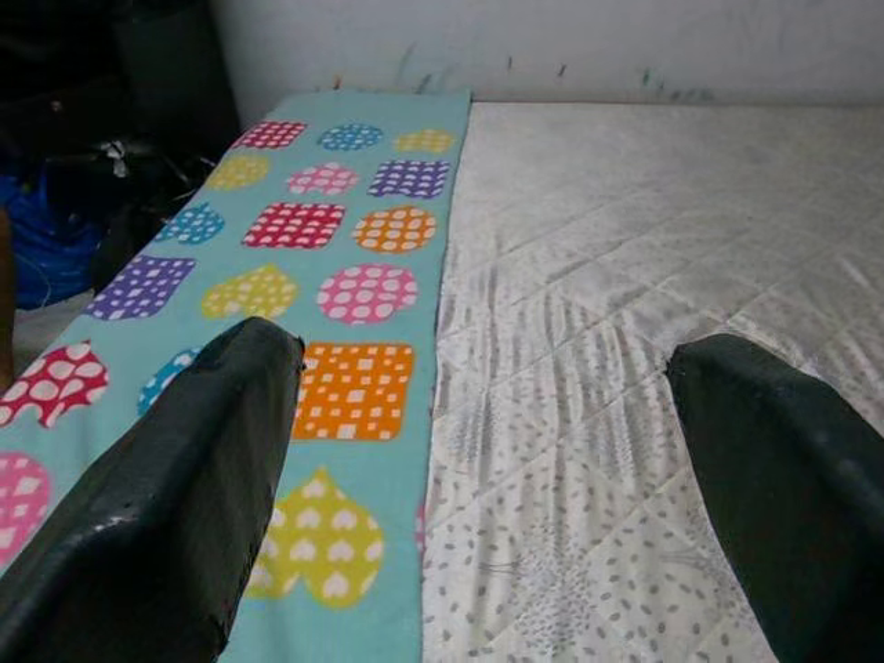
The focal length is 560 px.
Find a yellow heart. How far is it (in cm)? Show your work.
Location: (263, 290)
Edge pixels: (207, 292), (297, 290)
Apparent size = sqrt((297 - 207)^2 + (292 - 290)^2) = 90 px
Actual size ≈ 11.9 cm
Depth = focal length * actual size / apparent size = 560 * 11.9 / 90 = 74.0 cm
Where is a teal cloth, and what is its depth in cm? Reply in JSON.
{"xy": [381, 475], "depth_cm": 50.6}
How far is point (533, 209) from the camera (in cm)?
87.7
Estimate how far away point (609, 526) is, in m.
0.465
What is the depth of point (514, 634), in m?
0.404
